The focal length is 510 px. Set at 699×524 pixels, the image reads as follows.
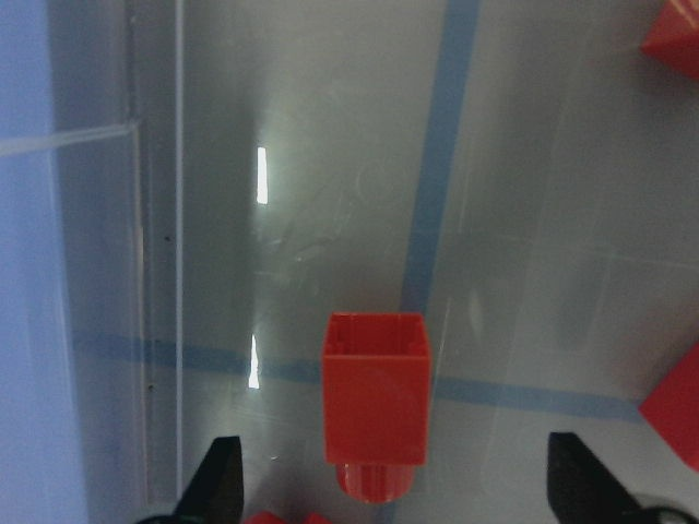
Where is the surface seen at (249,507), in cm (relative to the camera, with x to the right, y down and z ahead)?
(-4.2, 9.9, 20.6)

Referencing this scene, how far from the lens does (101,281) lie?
16.1cm

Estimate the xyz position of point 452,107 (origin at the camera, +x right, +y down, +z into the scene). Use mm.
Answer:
(31, -48, 156)

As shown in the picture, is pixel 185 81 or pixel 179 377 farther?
pixel 179 377

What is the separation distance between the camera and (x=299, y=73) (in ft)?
0.509

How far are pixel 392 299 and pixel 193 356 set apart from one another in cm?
7.6

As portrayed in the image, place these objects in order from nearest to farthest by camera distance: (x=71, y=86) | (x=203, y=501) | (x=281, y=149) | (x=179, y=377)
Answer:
1. (x=203, y=501)
2. (x=71, y=86)
3. (x=281, y=149)
4. (x=179, y=377)

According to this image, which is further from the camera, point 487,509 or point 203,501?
point 487,509

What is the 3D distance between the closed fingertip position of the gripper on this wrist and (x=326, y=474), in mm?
52

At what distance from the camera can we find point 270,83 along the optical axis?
6.16 inches

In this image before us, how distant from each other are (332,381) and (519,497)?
0.108 metres

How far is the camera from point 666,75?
15.0cm

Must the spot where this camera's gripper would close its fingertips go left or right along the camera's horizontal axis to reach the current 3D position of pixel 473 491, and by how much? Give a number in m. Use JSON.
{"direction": "right", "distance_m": 0.035}

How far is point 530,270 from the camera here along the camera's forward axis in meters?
0.171

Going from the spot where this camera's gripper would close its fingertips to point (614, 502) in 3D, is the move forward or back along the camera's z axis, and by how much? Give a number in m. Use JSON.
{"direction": "back", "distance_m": 0.050}

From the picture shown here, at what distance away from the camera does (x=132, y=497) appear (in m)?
0.199

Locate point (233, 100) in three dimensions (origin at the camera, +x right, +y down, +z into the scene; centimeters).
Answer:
(-3.7, -5.1, 15.8)

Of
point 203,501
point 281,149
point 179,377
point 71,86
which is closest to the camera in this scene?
point 203,501

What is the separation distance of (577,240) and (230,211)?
0.115 metres

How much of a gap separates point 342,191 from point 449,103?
0.043 meters

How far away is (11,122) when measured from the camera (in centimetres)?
13.5

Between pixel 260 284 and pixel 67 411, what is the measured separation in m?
0.076

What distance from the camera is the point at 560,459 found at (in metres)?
0.136

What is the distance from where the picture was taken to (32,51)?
12.8 centimetres

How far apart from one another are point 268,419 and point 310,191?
0.090 m

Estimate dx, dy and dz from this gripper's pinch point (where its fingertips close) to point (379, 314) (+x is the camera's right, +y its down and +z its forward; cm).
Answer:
(-0.3, -4.1, 0.7)

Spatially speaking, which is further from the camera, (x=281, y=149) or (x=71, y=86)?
(x=281, y=149)
